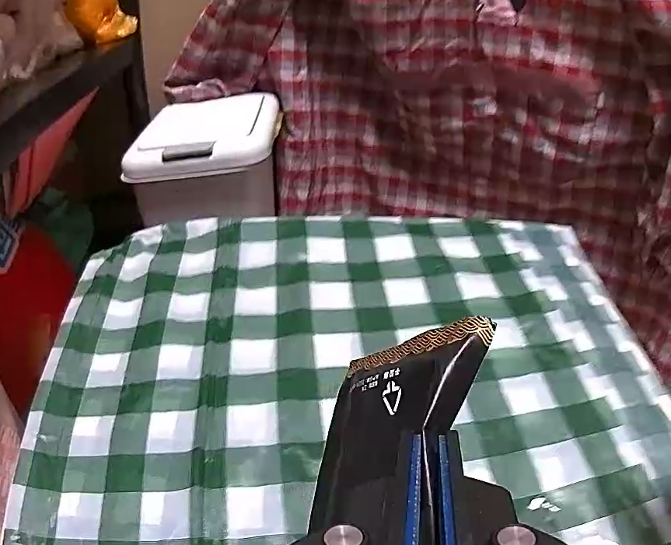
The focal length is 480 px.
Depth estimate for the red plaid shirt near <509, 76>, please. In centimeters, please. Approx. 58.7 cm.
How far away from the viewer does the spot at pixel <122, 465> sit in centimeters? Approx. 25.9 cm.
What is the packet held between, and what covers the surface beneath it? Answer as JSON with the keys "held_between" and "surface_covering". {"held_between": "gripper jaws", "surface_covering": "checked cloth"}
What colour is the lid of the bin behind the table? White
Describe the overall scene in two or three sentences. A gripper holds a dark packet with a gold patterned edge above a surface covered by a green and white checked cloth. Behind the surface are a white lidded bin and a large piece of red plaid fabric. A dark shelf with some items on it is at the upper left.
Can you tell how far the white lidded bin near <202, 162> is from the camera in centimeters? Approx. 54.3 cm.
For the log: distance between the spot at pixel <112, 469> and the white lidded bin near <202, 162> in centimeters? Approx. 37.8 cm.
